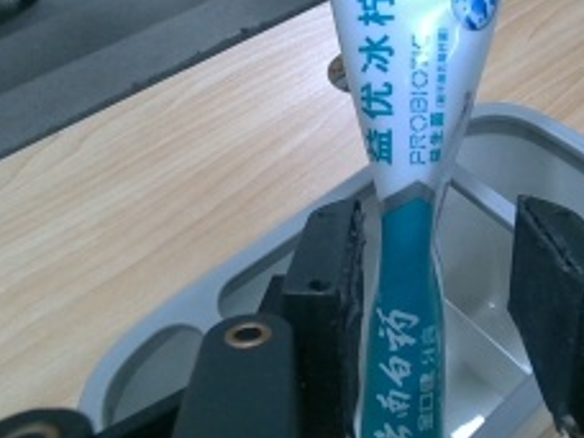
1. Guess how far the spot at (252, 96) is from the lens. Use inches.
The camera is 14.4 inches from the spot at (252, 96).
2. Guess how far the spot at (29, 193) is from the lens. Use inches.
The camera is 13.5 inches from the spot at (29, 193).
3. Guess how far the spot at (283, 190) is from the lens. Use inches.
The camera is 12.3 inches from the spot at (283, 190).
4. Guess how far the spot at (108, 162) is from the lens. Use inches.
The camera is 13.7 inches from the spot at (108, 162).
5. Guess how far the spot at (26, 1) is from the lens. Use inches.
The camera is 69.6 inches from the spot at (26, 1).
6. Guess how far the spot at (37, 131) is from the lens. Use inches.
The camera is 54.6 inches from the spot at (37, 131).
